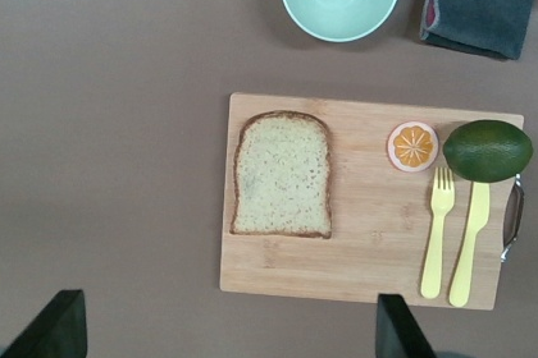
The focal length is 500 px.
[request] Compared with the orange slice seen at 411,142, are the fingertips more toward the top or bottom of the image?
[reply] Bottom
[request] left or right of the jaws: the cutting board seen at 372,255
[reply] Right
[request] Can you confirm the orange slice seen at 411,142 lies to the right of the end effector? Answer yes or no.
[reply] Yes
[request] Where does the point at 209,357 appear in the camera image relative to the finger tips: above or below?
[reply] Below
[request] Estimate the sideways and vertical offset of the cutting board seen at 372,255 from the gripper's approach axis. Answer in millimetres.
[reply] Right 136 millimetres; down 139 millimetres
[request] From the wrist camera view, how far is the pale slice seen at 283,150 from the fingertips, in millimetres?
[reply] 389 millimetres
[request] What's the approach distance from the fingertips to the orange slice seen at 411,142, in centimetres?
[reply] 39.0 centimetres
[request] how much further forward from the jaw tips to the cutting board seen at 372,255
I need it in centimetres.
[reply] 40.2 centimetres
